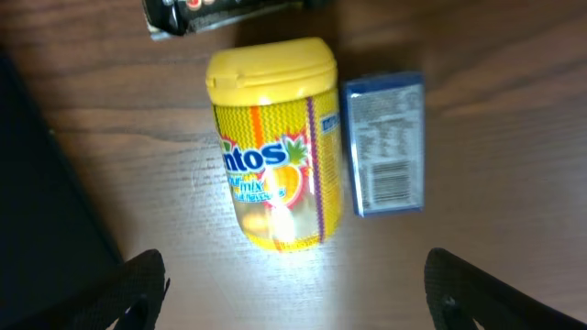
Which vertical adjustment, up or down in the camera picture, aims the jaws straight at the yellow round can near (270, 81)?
up
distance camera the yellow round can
4.3 inches
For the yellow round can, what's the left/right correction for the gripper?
0.3 inches to the left
